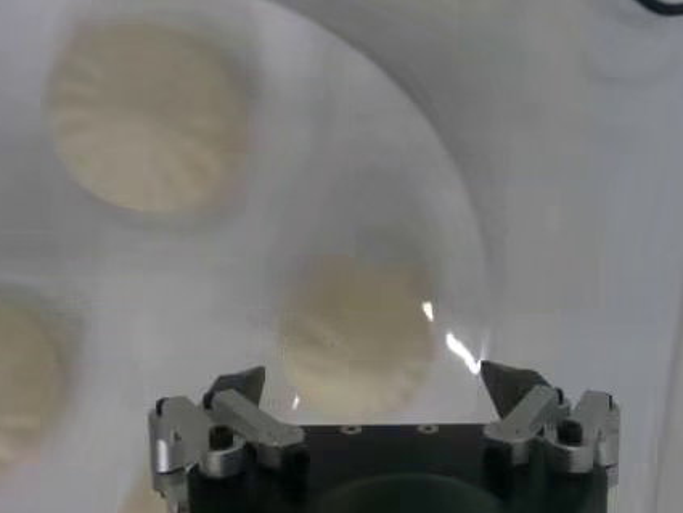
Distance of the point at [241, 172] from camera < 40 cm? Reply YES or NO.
YES.
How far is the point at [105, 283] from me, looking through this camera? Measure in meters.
That's 0.248 m.
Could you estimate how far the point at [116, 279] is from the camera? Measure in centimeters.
I'd estimate 24.9 cm.
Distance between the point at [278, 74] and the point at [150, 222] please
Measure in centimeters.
It's about 9.3 cm.
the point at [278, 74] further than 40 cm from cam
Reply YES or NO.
NO.
